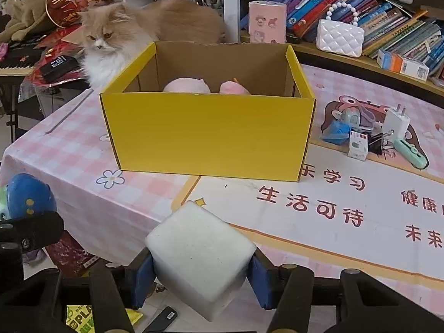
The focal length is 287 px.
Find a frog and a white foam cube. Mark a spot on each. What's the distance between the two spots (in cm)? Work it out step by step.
Frog: pixel (7, 203), depth: about 13.3 cm
White foam cube: pixel (201, 261), depth: about 12.5 cm
Difference in the image plane: about 11.0 cm
Depth difference = 13.3 - 12.5 = 0.8 cm
Total distance = sqrt(difference in the image plane^2 + depth difference^2) = sqrt(11.0^2 + 0.8^2) = 11.0 cm
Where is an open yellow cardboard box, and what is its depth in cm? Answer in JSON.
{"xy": [211, 134], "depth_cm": 32.1}
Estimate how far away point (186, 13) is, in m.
0.624
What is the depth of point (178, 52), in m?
0.460
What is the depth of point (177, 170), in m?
0.370
